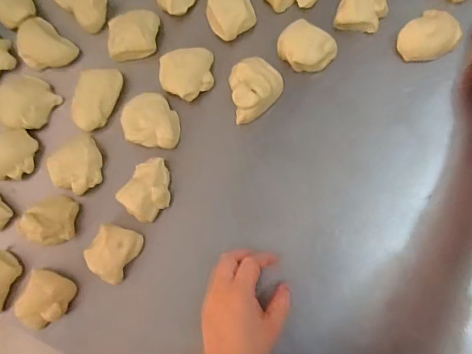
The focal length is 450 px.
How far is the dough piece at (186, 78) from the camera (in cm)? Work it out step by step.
Edge pixels: (158, 79), (214, 79)
Real size ≈ 6.8 cm
Size in pixels = 214 - 158 = 56 px
Depth = focal length × real size / size in pixels = 450 × 6.8 / 56 = 54.6 cm
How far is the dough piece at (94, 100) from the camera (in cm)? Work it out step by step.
Edge pixels: (107, 69), (85, 131)
Real size ≈ 8.3 cm
Size in pixels = √((107 - 85)² + (131 - 69)²) = 66 px
Depth = focal length × real size / size in pixels = 450 × 8.3 / 66 = 56.6 cm
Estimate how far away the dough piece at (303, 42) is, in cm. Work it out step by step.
Edge pixels: (285, 28), (327, 66)
Real size ≈ 6.7 cm
Size in pixels = √((327 - 285)² + (66 - 28)²) = 57 px
Depth = focal length × real size / size in pixels = 450 × 6.7 / 57 = 52.9 cm
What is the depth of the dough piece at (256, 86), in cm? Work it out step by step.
Edge pixels: (250, 57), (250, 122)
Real size ≈ 7.9 cm
Size in pixels = 122 - 57 = 65 px
Depth = focal length × real size / size in pixels = 450 × 7.9 / 65 = 54.7 cm
